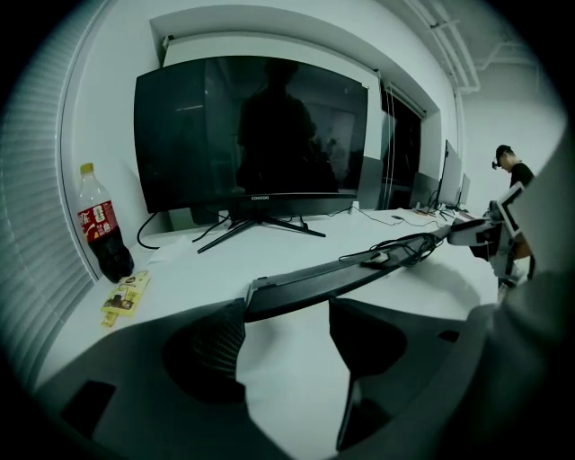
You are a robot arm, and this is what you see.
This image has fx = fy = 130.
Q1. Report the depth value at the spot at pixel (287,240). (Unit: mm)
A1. 355 mm

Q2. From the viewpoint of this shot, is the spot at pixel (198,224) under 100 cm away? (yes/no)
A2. yes

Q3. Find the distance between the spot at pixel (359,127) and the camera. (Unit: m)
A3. 0.305 m

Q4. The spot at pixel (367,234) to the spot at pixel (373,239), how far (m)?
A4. 0.030 m

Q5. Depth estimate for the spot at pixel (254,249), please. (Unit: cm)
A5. 31.5 cm

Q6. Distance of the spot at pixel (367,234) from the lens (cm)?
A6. 38.7 cm

